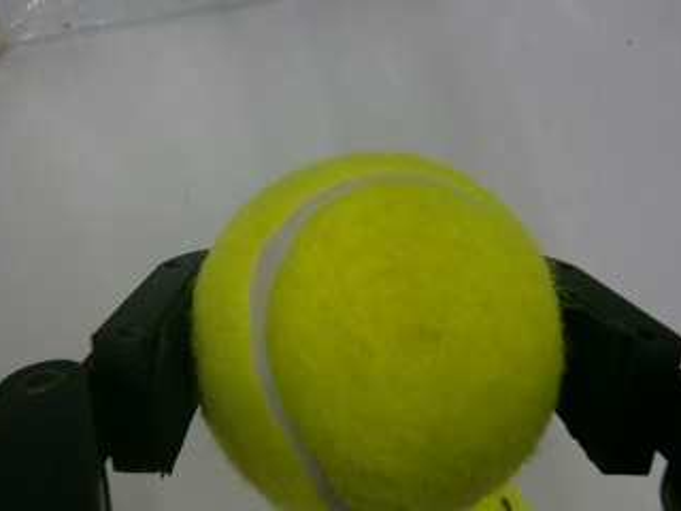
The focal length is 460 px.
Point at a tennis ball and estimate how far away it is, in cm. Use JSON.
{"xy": [377, 335], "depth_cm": 6.4}
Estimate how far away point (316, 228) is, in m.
0.069
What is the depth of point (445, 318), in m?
0.065
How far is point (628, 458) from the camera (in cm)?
7.2
